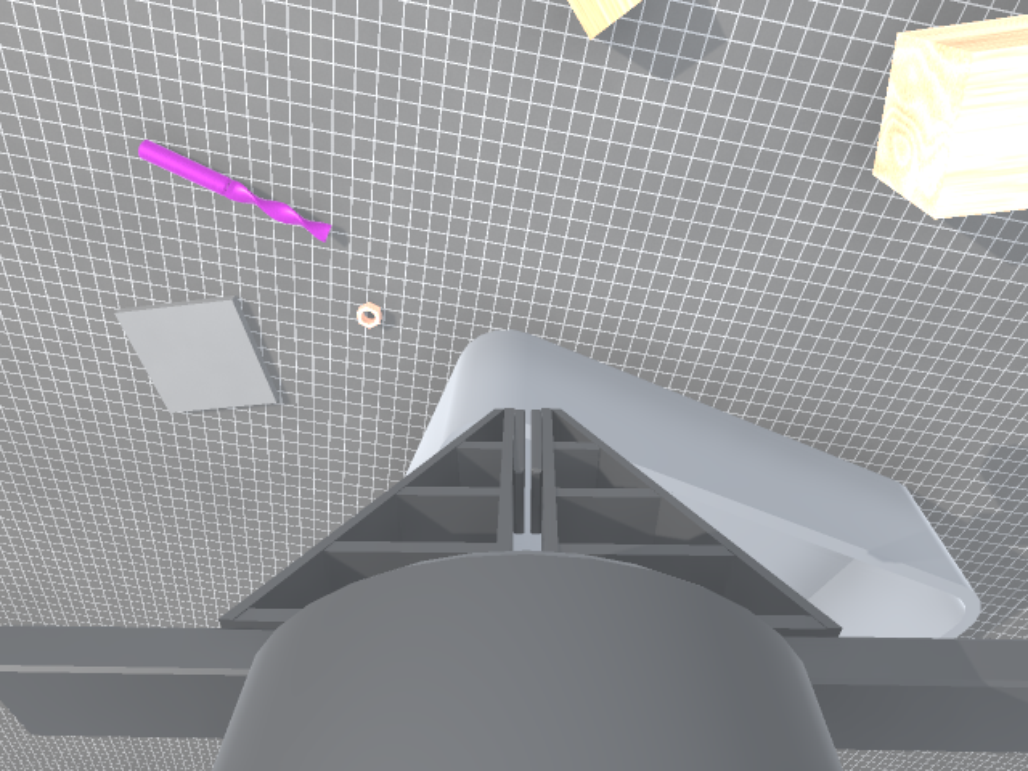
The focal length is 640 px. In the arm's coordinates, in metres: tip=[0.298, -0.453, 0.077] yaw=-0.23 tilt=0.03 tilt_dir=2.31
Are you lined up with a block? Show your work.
Block: at (958, 118)
Spot straight below the gripper: (539, 176)
Error right in the image ≈ 0.124 m
Error up in the image ≈ 0.032 m
Image right, in the arm's axes = (cos(yaw), sin(yaw)) = (cos(-0.23), sin(-0.23)) = (0.974, -0.228)
Image up, in the arm's axes = (-sin(yaw), cos(yaw)) = (0.228, 0.974)
Move = error right · image right + error up · image up = 0.124 · (0.974, -0.228) + 0.032 · (0.228, 0.974) = (0.128, 0.003) m
Target = tip + move = (0.298, -0.453) + (0.128, 0.003) = (0.426, -0.450) m
Distance to move = √(0.128² + 0.003²) = 0.128 m
Lined up (within 0.02 m)? 0.128 ≥ 0.02, so no
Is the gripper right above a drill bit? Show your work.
Drill bit: at (227, 187)
Spot straight below the gripper: (539, 176)
Error right in the image ≈ -0.124 m
Error up in the image ≈ -0.002 m
Image right, in the arm's axes = (cos(yaw), sin(yaw)) = (cos(-0.23), sin(-0.23)) = (0.974, -0.228)
Image up, in the arm's axes = (-sin(yaw), cos(yaw)) = (0.228, 0.974)
Move = error right · image right + error up · image up = -0.124 · (0.974, -0.228) + (-0.002) · (0.228, 0.974) = (-0.121, 0.026) m
Target = tip + move = (0.298, -0.453) + (-0.121, 0.026) = (0.177, -0.427) m
Distance to move = √((-0.121)² + 0.026²) = 0.124 m
Lined up (within 0.02 m)? 0.124 ≥ 0.02, so no
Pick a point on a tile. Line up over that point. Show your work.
Tile: at (199, 354)
Spot straight below the gripper: (539, 176)
Error right in the image ≈ -0.159 m
Error up in the image ≈ -0.083 m
Image right, in the arm's axes = (cos(yaw), sin(yaw)) = (cos(-0.23), sin(-0.23)) = (0.974, -0.228)
Image up, in the arm's axes = (-sin(yaw), cos(yaw)) = (0.228, 0.974)
Move = error right · image right + error up · image up = -0.159 · (0.974, -0.228) + (-0.083) · (0.228, 0.974) = (-0.174, -0.045) m
Target = tip + move = (0.298, -0.453) + (-0.174, -0.045) = (0.124, -0.498) m
Distance to move = √((-0.174)² + (-0.045)²) = 0.180 m
Already lined up (within 0.02 m)? 0.180 ≥ 0.02, so no
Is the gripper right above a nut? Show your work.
Nut: at (367, 320)
Spot straight below the gripper: (539, 176)
Error right in the image ≈ -0.077 m
Error up in the image ≈ -0.064 m
Image right, in the arm's axes = (cos(yaw), sin(yaw)) = (cos(-0.23), sin(-0.23)) = (0.974, -0.228)
Image up, in the arm's axes = (-sin(yaw), cos(yaw)) = (0.228, 0.974)
Move = error right · image right + error up · image up = -0.077 · (0.974, -0.228) + (-0.064) · (0.228, 0.974) = (-0.090, -0.045) m
Target = tip + move = (0.298, -0.453) + (-0.090, -0.045) = (0.208, -0.498) m
Distance to move = √((-0.090)² + (-0.045)²) = 0.101 m
Lined up (within 0.02 m)? 0.101 ≥ 0.02, so no
